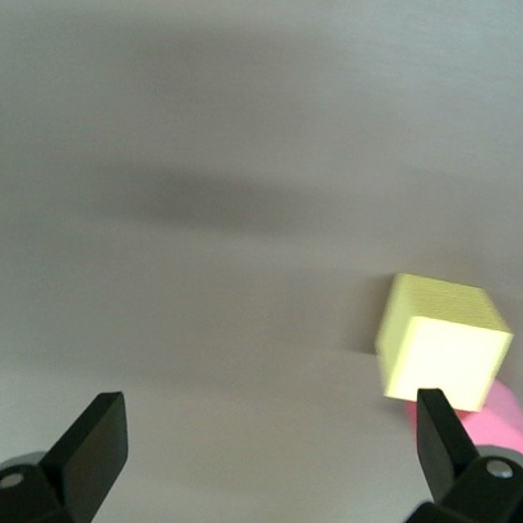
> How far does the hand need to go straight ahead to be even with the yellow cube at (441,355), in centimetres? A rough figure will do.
Around 14 centimetres forward.
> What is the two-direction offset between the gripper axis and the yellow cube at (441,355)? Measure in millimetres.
The gripper should go 98 millimetres right and 42 millimetres down.
